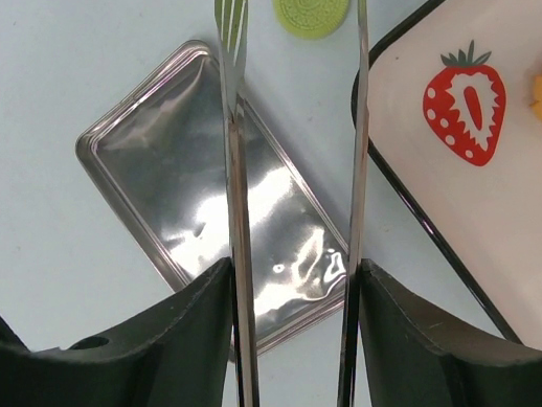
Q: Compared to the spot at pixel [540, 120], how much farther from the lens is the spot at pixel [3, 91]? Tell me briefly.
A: By about 4 inches.
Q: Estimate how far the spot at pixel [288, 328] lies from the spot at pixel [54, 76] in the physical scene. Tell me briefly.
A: Looks like 9 inches.
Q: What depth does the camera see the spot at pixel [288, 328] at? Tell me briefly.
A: Somewhere near 11 inches.
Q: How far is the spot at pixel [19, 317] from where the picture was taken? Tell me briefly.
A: About 13 inches from the camera.
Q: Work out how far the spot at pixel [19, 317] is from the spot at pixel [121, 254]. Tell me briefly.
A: About 4 inches apart.
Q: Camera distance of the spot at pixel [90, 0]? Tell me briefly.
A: 11 inches, roughly.
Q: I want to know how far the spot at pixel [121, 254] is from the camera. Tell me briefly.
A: Close to 12 inches.
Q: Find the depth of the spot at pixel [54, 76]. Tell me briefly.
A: That's 12 inches.
